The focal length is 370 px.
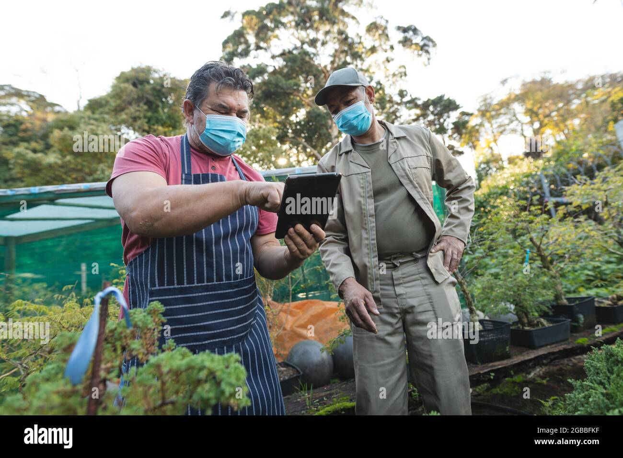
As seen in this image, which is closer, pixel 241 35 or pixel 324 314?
pixel 324 314

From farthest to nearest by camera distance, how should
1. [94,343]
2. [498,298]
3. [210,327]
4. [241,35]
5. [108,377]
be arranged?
[241,35], [498,298], [210,327], [108,377], [94,343]

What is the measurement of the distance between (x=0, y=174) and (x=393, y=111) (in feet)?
70.9

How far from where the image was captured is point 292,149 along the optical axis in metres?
21.6

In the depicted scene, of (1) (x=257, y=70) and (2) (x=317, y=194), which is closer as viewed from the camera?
(2) (x=317, y=194)

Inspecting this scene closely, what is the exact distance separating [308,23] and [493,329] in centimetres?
2117

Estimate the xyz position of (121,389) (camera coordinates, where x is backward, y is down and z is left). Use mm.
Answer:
(-749, 325, 384)

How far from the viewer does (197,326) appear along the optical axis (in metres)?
1.54

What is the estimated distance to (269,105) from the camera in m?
19.7

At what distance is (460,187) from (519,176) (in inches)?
195

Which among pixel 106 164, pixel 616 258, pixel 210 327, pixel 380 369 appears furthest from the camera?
pixel 106 164

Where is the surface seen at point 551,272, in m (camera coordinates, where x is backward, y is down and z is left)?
(-5.34, 0.62, -3.45)

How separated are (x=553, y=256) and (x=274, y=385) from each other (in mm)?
6884

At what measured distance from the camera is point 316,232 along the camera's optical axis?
1.53m

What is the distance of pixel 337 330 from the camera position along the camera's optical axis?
5.16 m

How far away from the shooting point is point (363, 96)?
2609 mm

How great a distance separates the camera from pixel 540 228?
5531 millimetres

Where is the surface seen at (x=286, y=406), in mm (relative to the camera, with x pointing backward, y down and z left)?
(-4172, 1997, 283)

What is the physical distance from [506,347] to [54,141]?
69.8 ft

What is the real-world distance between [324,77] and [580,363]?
747 inches

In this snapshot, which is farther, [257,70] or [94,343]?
[257,70]

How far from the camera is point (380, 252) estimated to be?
2.44 meters

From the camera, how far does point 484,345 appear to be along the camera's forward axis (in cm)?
440
